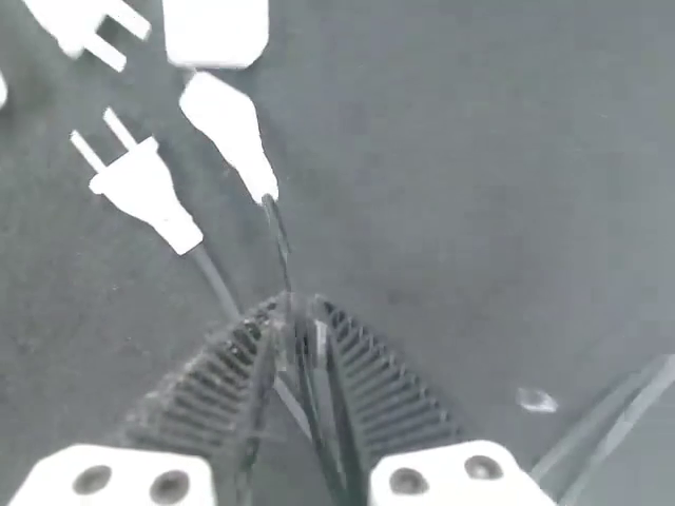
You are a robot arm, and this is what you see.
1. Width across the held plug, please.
19 millimeters
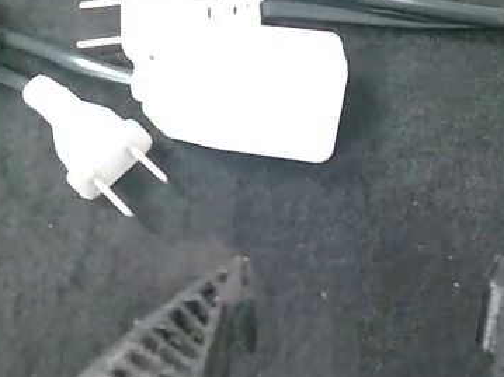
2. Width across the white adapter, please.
33 millimeters
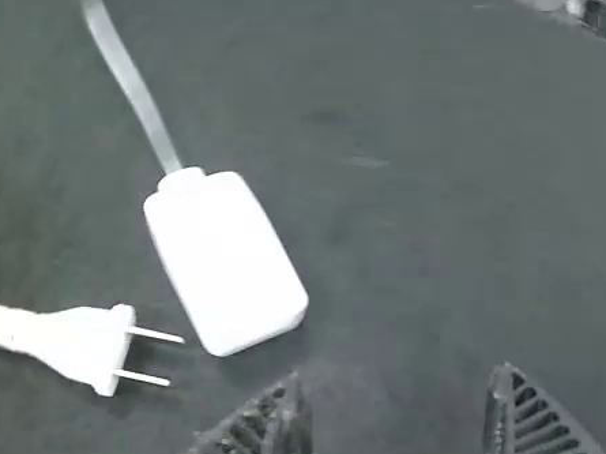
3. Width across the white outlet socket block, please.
33 millimeters
